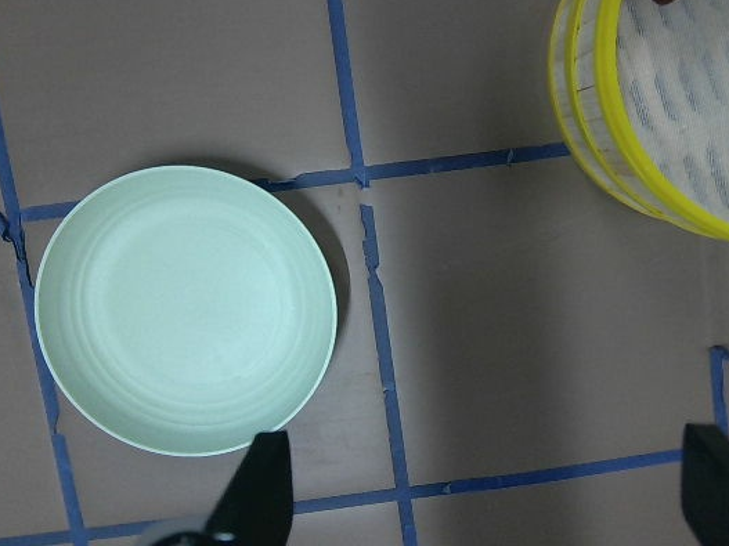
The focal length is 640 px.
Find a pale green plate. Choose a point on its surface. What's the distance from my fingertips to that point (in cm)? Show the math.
Where the fingertips would meet: at (482, 446), depth: about 16.0 cm
Pale green plate: at (187, 304), depth: about 45.2 cm
Forward = object depth - fingertip depth = 45.2 - 16.0 = 29.2 cm
Right of the fingertips: about -18.5 cm
Down from the fingertips: about 0.5 cm
Total distance = sqrt(forward^2 + right^2 + down^2) = sqrt(29.2^2 + (-18.5)^2 + 0.5^2) = 34.6 cm
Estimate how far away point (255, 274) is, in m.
0.449
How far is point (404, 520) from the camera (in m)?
0.481
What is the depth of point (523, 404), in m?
0.473
